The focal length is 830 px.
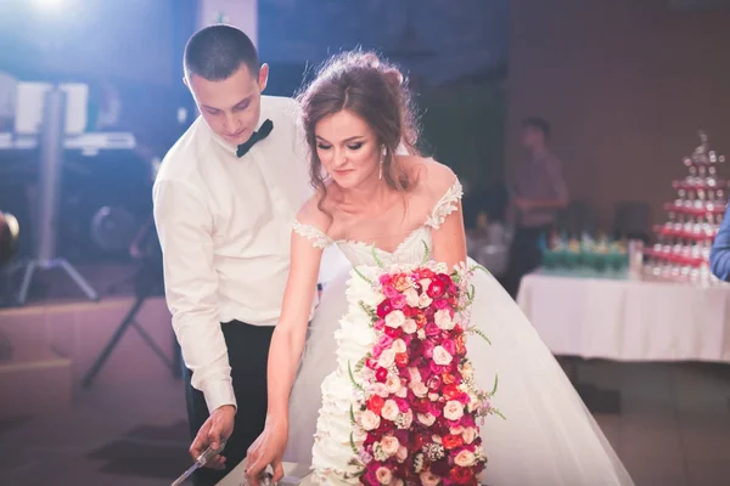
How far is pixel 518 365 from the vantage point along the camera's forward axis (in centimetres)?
200

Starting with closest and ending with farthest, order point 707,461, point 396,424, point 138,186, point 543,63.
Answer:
point 396,424
point 707,461
point 138,186
point 543,63

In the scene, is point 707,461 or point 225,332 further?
point 707,461

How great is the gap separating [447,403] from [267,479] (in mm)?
435

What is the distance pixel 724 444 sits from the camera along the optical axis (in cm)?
408

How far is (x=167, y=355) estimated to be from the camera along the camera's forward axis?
5.10m

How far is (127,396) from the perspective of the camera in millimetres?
4789

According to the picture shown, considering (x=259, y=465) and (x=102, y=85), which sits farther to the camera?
(x=102, y=85)

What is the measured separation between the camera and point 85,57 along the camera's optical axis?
7.47 metres

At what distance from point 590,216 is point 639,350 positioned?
374 cm

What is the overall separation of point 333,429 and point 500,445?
0.71 m

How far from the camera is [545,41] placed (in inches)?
320

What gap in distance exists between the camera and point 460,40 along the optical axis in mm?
8648

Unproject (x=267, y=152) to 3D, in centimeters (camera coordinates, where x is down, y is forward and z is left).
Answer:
(-23, 207, 24)

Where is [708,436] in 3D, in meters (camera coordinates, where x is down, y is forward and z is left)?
(0.97, 4.17, -1.72)

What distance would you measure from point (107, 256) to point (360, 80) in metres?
5.33

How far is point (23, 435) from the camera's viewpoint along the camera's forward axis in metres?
4.19

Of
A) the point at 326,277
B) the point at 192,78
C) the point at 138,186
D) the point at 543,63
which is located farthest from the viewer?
the point at 543,63

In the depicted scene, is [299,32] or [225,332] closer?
[225,332]

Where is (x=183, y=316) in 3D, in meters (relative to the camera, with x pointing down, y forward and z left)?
(0.17, 1.92, 0.42)

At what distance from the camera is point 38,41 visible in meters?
7.20

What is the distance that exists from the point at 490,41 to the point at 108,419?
18.9 ft

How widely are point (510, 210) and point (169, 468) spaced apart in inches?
202
